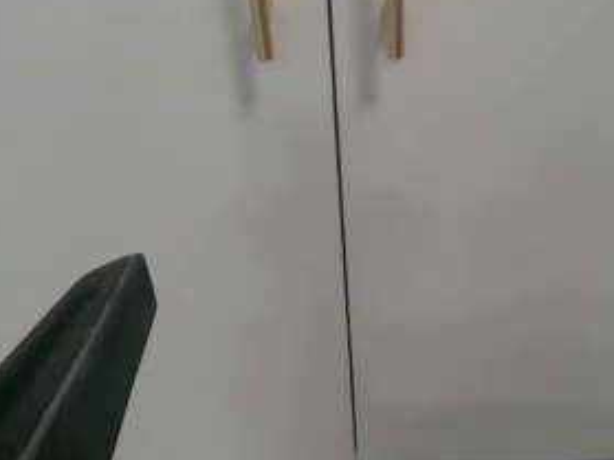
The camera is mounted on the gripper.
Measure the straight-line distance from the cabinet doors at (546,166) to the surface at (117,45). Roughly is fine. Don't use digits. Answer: Three hundred fourteen millimetres.
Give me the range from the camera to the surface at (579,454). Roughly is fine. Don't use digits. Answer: Seven hundred forty-three millimetres.
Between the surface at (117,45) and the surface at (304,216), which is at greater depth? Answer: The surface at (304,216).
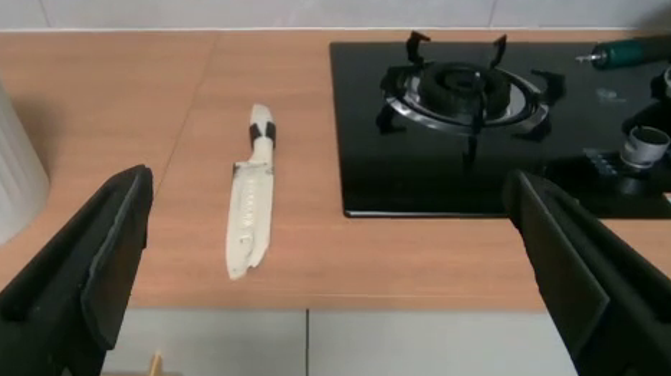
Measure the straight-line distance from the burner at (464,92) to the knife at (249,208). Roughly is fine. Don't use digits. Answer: Three hundred twenty-eight millimetres.
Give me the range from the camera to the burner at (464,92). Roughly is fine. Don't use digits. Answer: Six hundred three millimetres.
